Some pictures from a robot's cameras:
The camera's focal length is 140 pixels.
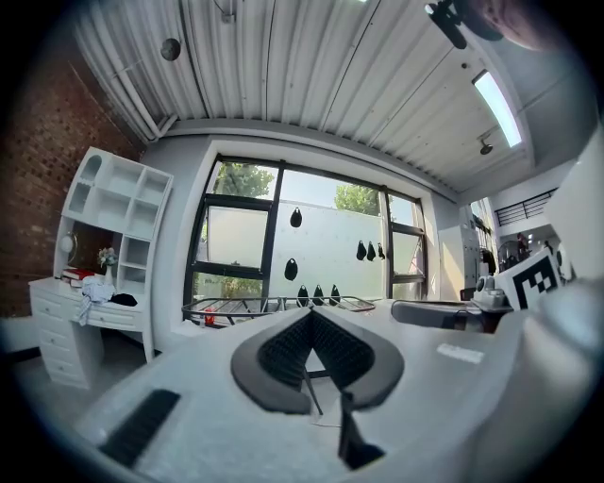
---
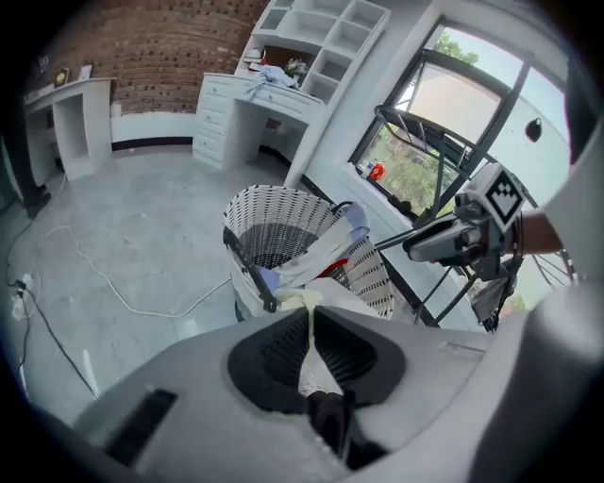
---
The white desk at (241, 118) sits 0.87 meters from the camera.
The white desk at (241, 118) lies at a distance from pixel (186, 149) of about 0.75 meters.
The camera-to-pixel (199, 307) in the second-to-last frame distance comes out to 1.38 meters.
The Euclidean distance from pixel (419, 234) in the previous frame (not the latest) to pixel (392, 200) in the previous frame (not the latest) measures 0.79 meters.
